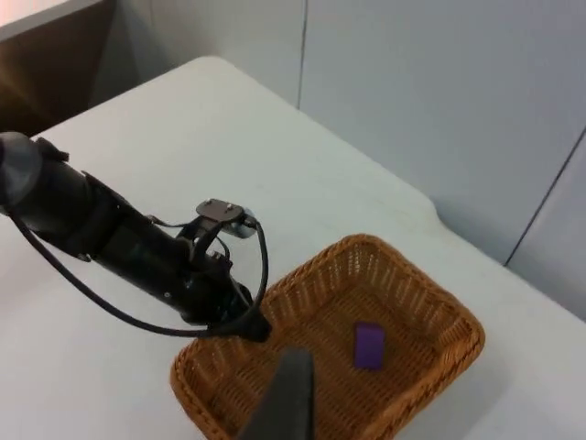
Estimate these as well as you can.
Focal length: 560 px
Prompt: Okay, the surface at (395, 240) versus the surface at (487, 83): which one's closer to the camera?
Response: The surface at (487, 83)

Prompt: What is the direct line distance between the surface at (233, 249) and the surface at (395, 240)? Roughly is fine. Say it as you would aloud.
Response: Twenty-two centimetres

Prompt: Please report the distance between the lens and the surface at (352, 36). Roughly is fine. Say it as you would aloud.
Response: Seventy-six centimetres

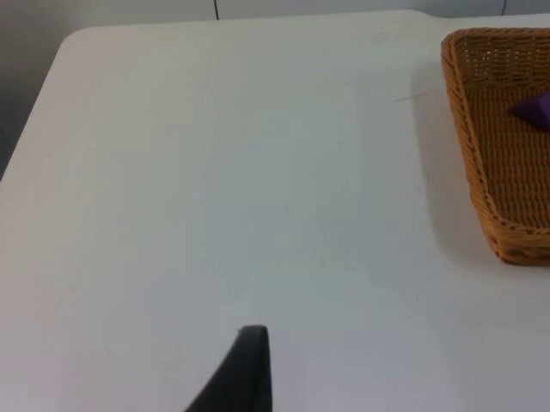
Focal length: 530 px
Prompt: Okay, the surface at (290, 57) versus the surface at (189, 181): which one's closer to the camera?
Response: The surface at (189, 181)

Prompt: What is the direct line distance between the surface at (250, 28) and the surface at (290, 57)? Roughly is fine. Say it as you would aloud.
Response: Nine centimetres

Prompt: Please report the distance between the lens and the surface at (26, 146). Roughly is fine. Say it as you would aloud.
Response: Sixty centimetres

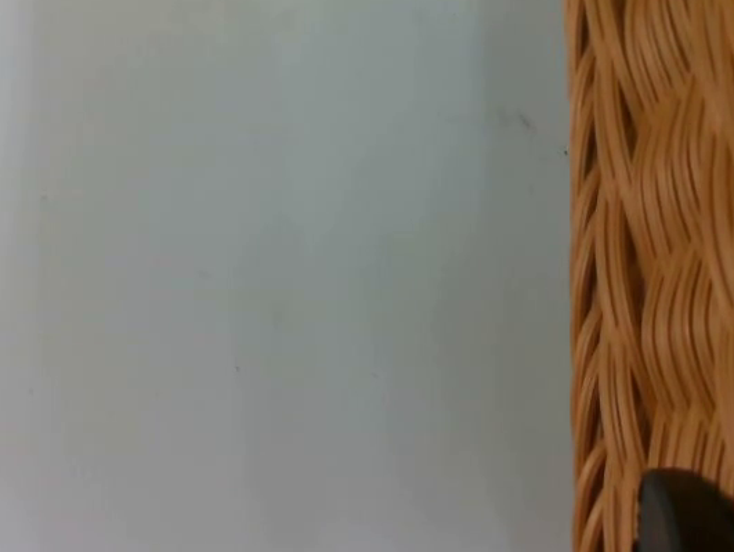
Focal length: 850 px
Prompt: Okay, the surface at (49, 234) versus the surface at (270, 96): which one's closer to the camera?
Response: The surface at (49, 234)

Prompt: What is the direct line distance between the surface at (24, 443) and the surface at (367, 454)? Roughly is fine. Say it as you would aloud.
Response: Ten centimetres

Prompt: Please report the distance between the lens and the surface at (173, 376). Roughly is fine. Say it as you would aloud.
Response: Twenty-six centimetres

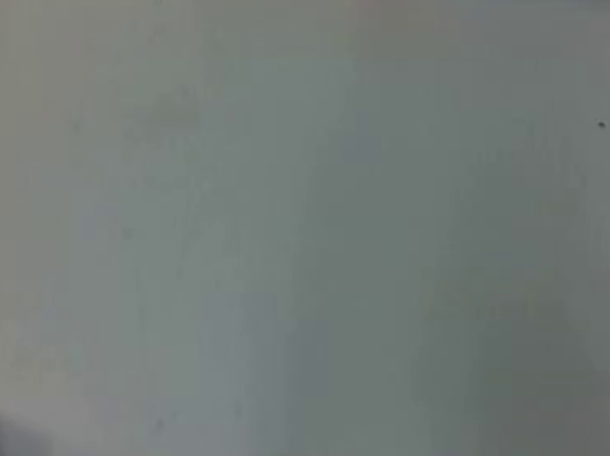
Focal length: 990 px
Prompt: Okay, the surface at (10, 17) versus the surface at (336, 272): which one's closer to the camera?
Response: The surface at (336, 272)

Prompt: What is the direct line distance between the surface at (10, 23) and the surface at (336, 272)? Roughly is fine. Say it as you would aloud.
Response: Eighteen centimetres

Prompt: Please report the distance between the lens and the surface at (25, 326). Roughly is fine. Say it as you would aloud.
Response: Thirty-eight centimetres

